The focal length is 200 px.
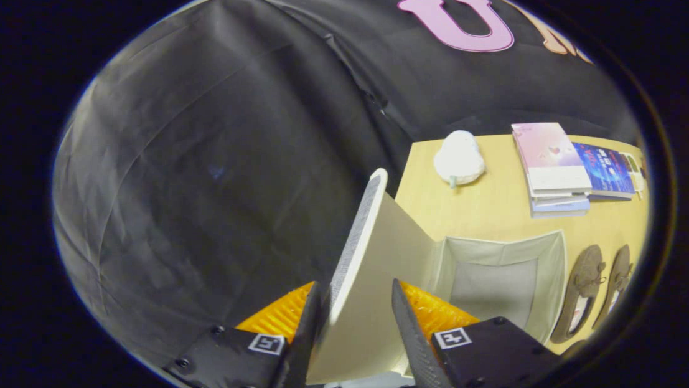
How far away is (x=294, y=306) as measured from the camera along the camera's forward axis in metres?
0.100

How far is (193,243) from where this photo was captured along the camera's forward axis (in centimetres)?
33.3

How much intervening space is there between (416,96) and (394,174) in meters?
0.370

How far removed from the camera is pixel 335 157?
1.910 ft

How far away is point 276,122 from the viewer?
1.478ft

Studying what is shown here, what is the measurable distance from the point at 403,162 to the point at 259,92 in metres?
0.644

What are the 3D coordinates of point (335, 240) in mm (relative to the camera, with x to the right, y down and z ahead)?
(-27, 156, 592)

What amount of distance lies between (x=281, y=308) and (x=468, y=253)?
0.315m

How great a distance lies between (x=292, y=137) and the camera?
48.5 centimetres

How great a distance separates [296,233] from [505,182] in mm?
571

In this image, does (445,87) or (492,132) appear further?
(492,132)

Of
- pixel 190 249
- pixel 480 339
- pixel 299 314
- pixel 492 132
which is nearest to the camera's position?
pixel 480 339

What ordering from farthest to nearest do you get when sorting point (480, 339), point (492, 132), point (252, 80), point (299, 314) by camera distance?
point (492, 132) → point (252, 80) → point (299, 314) → point (480, 339)

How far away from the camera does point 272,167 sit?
0.460m

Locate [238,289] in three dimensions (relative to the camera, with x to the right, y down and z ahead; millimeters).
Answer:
(-263, 257, 393)

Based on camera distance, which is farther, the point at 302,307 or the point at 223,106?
the point at 223,106

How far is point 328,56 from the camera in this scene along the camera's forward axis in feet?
1.718

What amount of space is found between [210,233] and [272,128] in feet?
1.009

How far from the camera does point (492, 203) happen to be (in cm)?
40.8

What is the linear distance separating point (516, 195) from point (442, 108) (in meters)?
0.472

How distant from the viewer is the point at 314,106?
1.706 feet

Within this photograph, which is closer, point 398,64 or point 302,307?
point 302,307

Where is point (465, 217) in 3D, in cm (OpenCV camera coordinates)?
(30.2, 6.2, 44.4)
